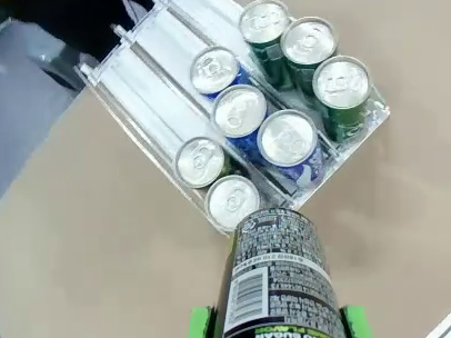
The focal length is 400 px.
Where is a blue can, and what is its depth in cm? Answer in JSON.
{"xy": [216, 70], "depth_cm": 37.0}
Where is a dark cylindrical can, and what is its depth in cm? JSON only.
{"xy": [264, 20], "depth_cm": 36.6}
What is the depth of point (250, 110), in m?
0.36
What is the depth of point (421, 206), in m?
0.46
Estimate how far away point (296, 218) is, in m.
0.20
